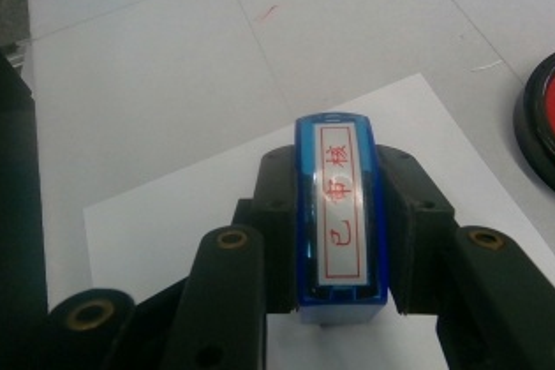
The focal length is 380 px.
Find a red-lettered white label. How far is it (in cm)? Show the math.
Position in the image: (340, 222)
Opposite edges: (339, 123), (342, 284)
Apparent size = √((342 - 339)² + (284 - 123)²) = 161 px
Actual size ≈ 3.9 cm
Depth = focal length × actual size / apparent size = 380 × 3.9 / 161 = 9.2 cm
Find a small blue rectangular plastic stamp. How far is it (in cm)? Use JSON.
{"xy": [340, 266], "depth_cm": 8.5}
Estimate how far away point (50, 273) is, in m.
0.141
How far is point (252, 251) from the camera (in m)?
0.068
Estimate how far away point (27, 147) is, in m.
0.229
